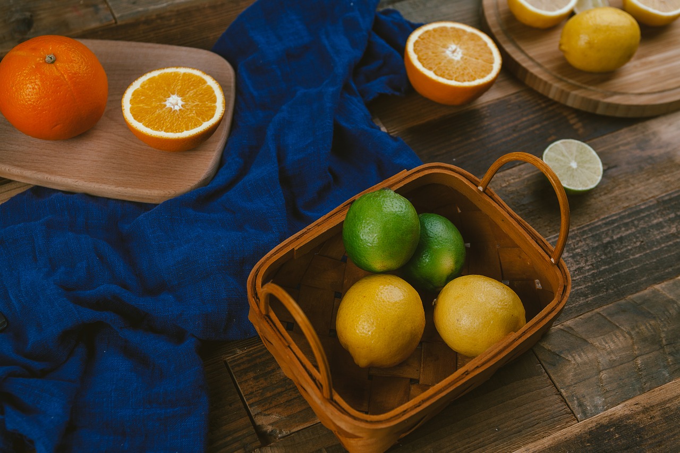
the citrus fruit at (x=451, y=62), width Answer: In reality, the citrus fruit at (x=451, y=62) is 79 mm wide.
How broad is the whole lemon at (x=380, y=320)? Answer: To grasp the whole lemon at (x=380, y=320), the gripper must open about 59 mm.
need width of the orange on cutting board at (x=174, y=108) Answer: From the image, the width of the orange on cutting board at (x=174, y=108) is estimated at 77 mm.
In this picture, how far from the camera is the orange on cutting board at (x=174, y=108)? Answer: The orange on cutting board at (x=174, y=108) has a depth from the camera of 560 mm.
